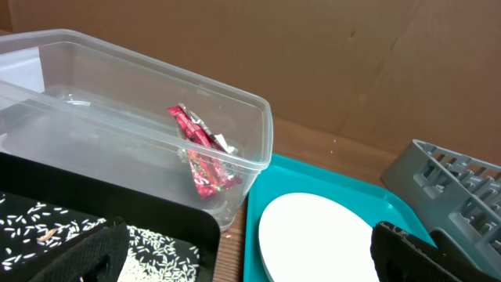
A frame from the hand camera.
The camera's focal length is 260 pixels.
1. gap between jaw tips and the red wrapper?
Approx. 162 mm
